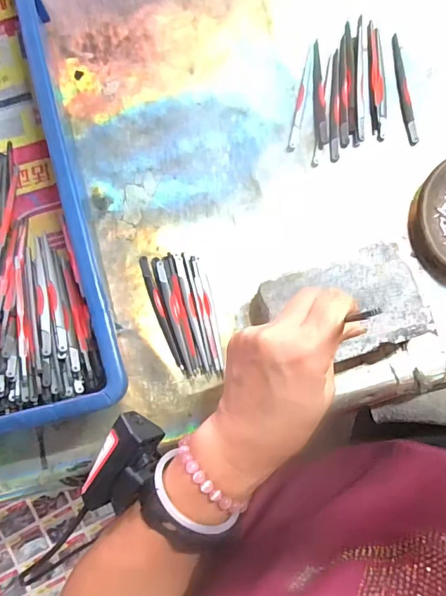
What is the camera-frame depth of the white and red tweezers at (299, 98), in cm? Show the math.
Opposite edges: (312, 45), (289, 152)
Physical size parallel to the image plane ≈ 9.8 cm
Size in pixels = √((312 - 289)² + (152 - 45)²) = 109 px
Focal length ≈ 420 px
Depth = focal length · physical size / size in pixels = 420 · 9.8 / 109 = 37.8 cm
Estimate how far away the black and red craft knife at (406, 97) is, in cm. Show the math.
Opposite edges: (392, 36), (414, 146)
Physical size parallel to the image plane ≈ 9.8 cm
Size in pixels = √((414 - 392)² + (146 - 36)²) = 112 px
Depth = focal length · physical size / size in pixels = 420 · 9.8 / 112 = 36.8 cm
